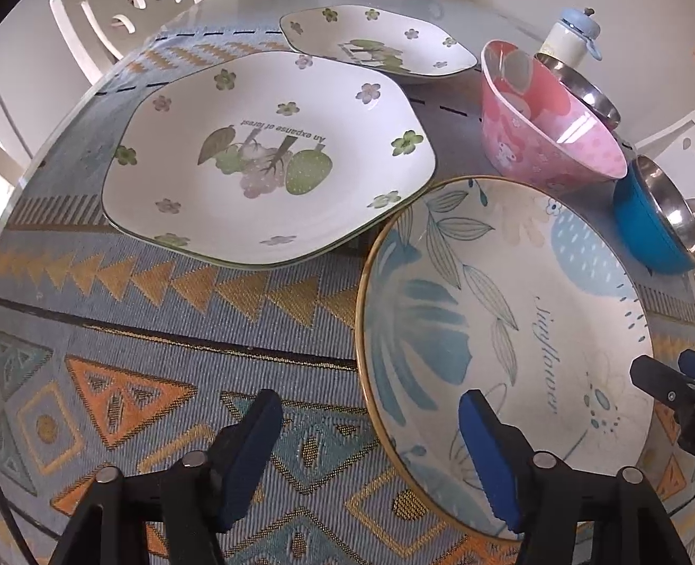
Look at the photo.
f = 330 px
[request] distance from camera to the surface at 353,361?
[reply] 150 millimetres
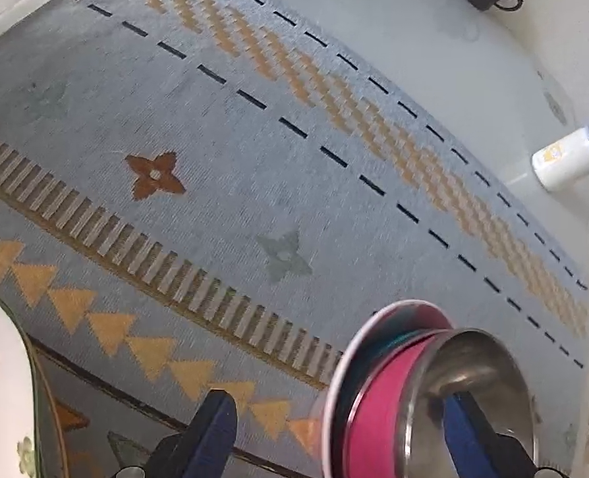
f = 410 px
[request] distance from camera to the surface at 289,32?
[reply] 363 millimetres
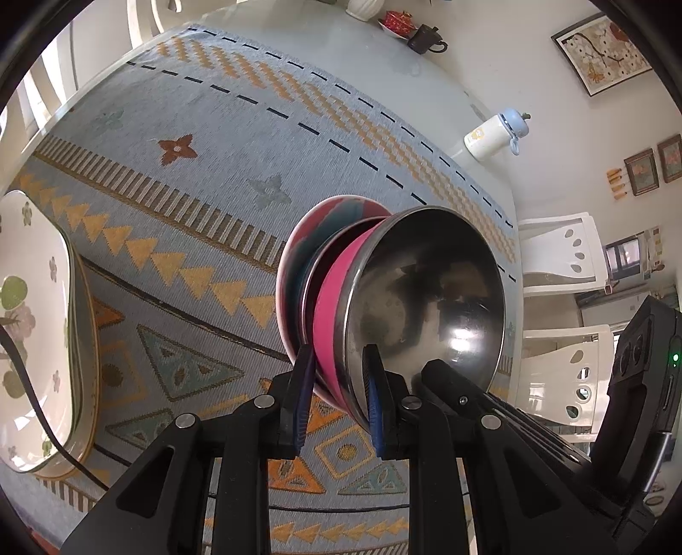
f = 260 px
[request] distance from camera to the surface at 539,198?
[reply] 933 millimetres
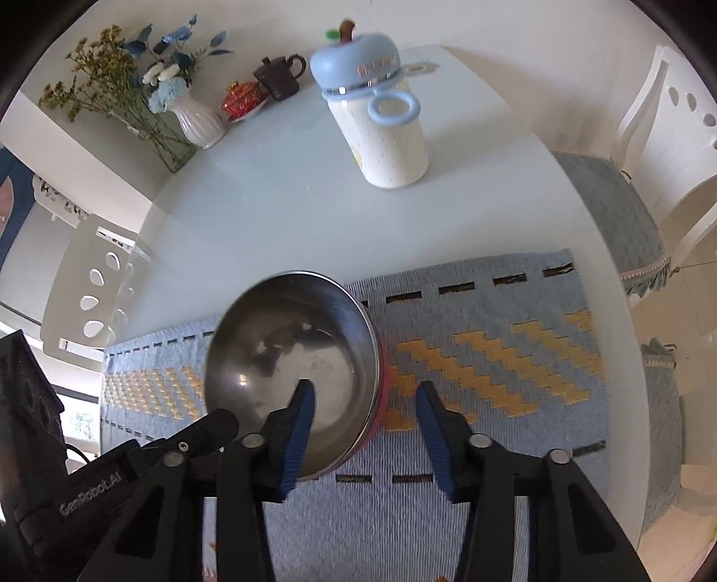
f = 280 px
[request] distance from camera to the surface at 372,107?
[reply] 142 millimetres
